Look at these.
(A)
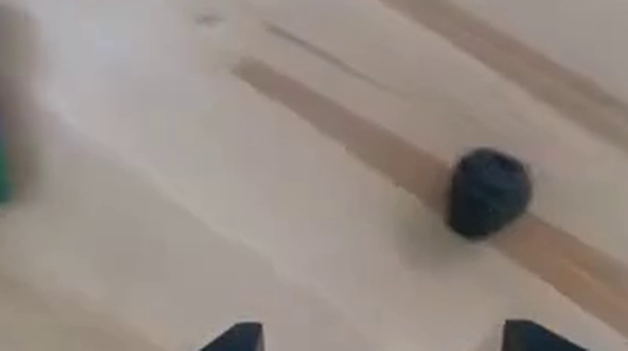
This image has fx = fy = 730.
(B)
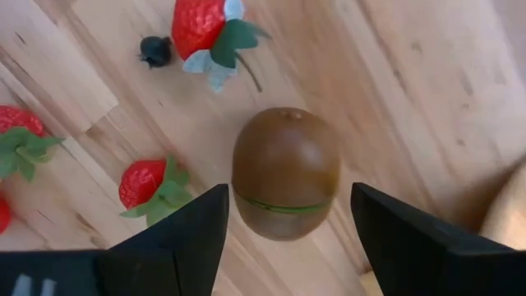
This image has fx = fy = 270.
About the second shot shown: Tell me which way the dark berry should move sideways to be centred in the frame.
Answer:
right
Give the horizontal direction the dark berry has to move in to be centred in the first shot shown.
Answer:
left
